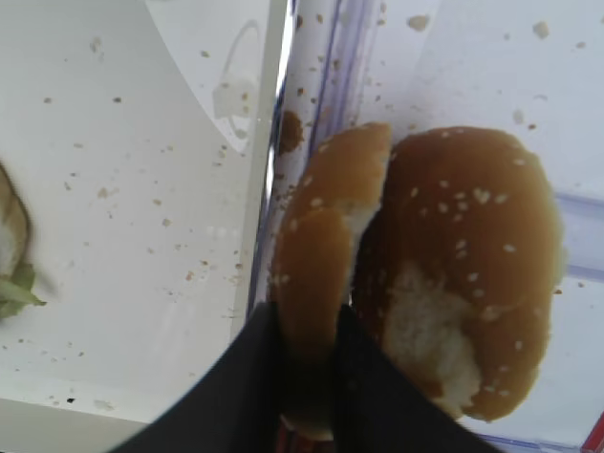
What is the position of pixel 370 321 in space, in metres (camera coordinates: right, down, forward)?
(0.021, 0.029, 0.144)

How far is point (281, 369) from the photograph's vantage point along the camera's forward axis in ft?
0.344

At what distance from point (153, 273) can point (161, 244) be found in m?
0.017

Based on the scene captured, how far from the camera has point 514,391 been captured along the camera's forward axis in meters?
0.121

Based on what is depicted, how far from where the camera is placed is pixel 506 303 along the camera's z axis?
0.368ft

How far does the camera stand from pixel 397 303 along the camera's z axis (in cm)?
13.1

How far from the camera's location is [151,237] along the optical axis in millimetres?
203

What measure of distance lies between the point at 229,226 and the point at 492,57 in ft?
0.392

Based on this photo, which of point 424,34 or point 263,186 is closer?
point 424,34

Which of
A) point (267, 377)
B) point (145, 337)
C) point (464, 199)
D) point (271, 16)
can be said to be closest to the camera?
point (267, 377)

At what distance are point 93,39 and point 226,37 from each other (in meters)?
0.048

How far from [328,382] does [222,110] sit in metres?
0.112

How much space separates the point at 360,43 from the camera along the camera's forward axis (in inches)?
6.42

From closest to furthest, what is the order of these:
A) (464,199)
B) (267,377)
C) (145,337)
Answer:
(267,377) < (464,199) < (145,337)

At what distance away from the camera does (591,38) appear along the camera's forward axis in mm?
157

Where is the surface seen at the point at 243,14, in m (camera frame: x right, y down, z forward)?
(-0.020, -0.073, 0.159)

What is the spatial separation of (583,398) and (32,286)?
0.875ft

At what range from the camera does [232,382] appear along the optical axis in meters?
0.082

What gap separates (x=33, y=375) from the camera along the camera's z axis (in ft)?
0.812

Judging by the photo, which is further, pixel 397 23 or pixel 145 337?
pixel 145 337

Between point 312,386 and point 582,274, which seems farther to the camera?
point 582,274

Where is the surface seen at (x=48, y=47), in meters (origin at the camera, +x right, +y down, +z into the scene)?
(-0.091, -0.065, 0.168)

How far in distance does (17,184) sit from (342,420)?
172mm
